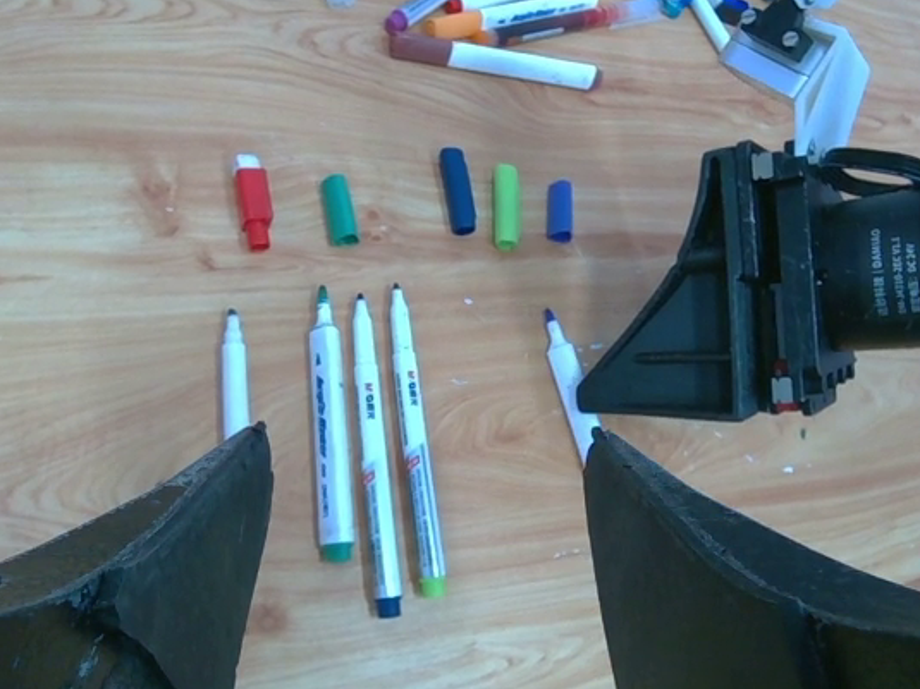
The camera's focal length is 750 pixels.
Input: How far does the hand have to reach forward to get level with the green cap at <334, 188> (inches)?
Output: About 7.2 in along the axis.
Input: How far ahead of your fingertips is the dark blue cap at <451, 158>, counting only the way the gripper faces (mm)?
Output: About 216 mm, forward only.
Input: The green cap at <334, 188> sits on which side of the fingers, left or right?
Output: Hmm, left.
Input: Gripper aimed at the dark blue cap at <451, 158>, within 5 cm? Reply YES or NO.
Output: NO
